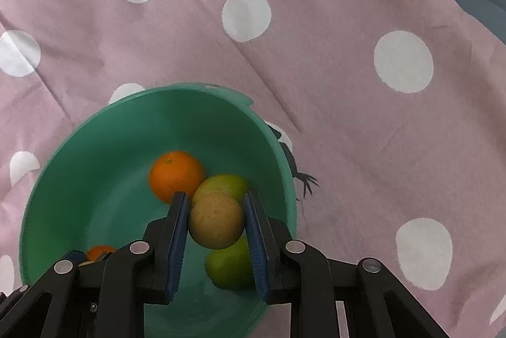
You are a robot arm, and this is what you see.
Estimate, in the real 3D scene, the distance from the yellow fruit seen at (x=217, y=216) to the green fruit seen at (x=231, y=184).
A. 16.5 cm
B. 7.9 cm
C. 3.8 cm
B

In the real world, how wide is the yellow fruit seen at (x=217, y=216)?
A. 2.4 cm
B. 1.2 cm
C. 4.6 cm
A

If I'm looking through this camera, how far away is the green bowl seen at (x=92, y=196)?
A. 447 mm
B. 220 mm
B

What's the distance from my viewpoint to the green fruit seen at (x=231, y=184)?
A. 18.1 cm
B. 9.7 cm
A

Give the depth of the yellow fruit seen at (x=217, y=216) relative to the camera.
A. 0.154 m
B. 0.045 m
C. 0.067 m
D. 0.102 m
D

